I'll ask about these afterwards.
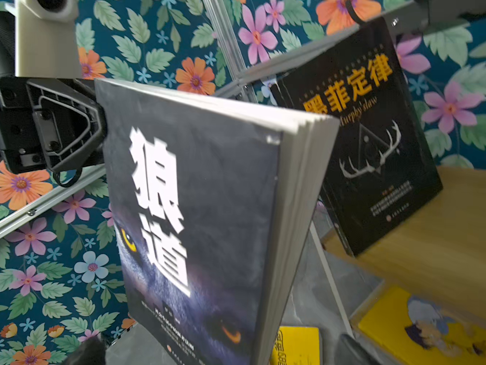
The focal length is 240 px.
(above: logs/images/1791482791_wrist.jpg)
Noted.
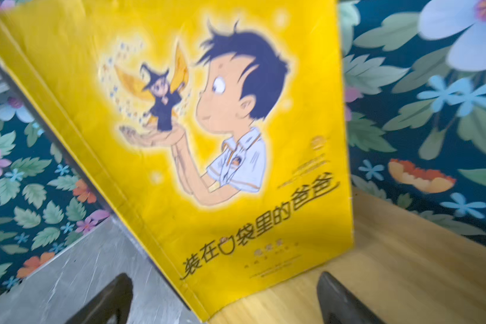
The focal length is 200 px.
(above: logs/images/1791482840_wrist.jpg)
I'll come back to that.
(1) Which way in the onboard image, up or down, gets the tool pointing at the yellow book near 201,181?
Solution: Move up in the image.
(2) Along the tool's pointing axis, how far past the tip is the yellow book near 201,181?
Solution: 4.4cm more.
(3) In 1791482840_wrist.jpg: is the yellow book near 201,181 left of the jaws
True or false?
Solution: true
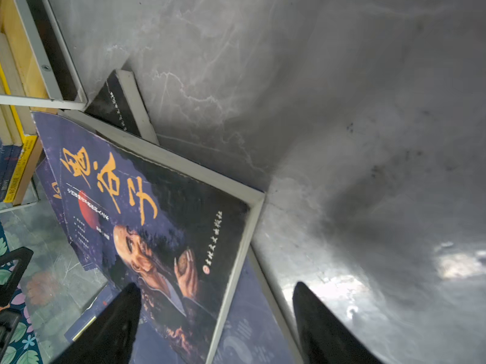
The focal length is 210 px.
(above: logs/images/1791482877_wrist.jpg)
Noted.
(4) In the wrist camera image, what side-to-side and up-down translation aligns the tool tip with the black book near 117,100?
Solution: About 7.8cm left and 6.3cm up.
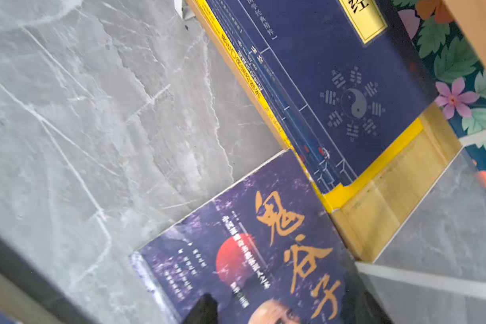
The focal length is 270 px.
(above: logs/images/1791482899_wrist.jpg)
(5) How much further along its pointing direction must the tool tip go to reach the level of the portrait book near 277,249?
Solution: The portrait book near 277,249 is 10.8cm ahead.
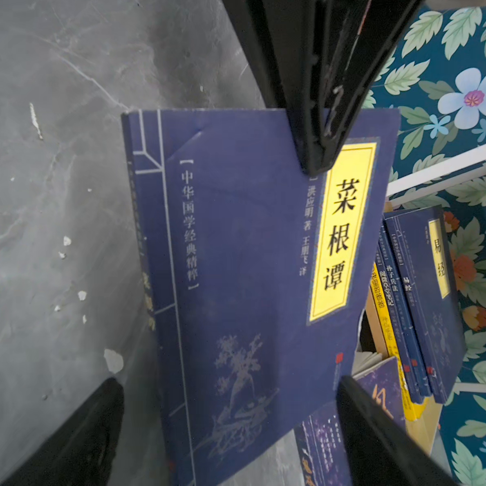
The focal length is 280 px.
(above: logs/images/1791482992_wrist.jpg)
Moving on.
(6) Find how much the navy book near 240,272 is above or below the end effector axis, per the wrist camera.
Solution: Nudge it 2.1cm up.
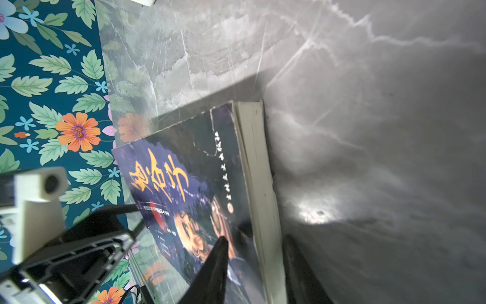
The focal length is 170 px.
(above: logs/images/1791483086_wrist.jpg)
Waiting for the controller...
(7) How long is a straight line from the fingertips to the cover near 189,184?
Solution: About 5.6cm straight-line.
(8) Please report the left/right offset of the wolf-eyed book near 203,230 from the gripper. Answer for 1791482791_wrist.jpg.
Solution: Roughly 0.5cm left for the wolf-eyed book near 203,230.
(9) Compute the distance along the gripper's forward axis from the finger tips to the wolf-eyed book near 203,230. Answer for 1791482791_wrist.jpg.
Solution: About 4.4cm.
